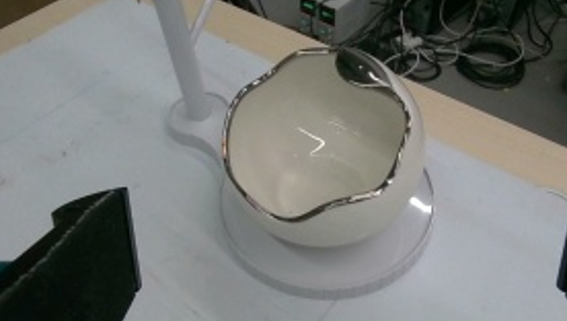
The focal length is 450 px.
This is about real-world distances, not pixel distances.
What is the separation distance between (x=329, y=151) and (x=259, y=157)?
0.183 ft

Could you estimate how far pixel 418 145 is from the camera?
0.872 ft

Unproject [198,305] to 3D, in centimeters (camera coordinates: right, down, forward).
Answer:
(-5.8, 10.0, 30.5)

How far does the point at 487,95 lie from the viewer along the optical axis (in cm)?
142.3

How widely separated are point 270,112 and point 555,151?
0.886 feet

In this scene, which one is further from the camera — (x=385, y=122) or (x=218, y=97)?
(x=218, y=97)

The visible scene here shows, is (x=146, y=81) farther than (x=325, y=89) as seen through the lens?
Yes

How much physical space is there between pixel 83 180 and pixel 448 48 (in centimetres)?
143.8

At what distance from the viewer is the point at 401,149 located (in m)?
0.251

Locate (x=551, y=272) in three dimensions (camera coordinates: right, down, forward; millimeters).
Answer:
(190, 79, 304)

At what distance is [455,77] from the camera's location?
148.8 cm

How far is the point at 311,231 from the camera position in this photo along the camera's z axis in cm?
26.3

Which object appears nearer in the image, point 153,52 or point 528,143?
point 528,143

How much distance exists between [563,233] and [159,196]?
0.318 m

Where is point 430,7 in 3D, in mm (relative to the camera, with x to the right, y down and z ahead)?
(510, -528, 1554)

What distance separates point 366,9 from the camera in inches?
63.96

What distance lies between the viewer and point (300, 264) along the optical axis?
306 millimetres

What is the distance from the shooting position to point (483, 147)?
0.405 metres

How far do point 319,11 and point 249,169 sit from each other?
1333 mm

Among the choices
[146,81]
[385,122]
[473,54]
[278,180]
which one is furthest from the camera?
[473,54]

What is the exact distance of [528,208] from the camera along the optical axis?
34.1 centimetres

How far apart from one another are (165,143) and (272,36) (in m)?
0.212

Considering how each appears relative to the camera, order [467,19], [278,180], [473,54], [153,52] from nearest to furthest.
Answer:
[278,180], [153,52], [473,54], [467,19]
